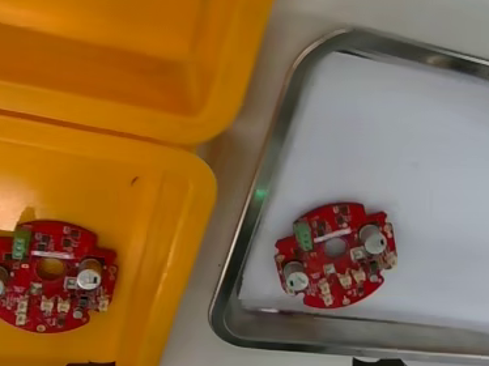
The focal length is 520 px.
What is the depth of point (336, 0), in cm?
30.8
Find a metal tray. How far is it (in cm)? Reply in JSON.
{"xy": [228, 314], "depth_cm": 38.5}
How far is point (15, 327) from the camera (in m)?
0.386
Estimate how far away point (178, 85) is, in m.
0.284
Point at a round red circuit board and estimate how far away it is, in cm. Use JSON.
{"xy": [332, 256], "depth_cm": 39.0}
